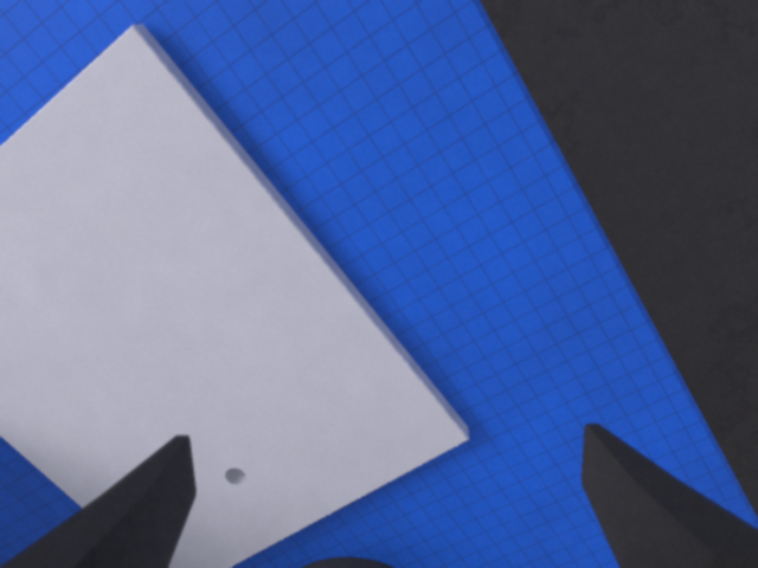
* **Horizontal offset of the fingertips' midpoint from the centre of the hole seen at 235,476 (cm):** 11.2
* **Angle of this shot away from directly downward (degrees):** 24
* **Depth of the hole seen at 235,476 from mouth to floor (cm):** 0.5
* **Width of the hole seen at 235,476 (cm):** 0.9
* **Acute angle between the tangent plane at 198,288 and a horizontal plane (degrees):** 0
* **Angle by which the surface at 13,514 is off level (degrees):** 0
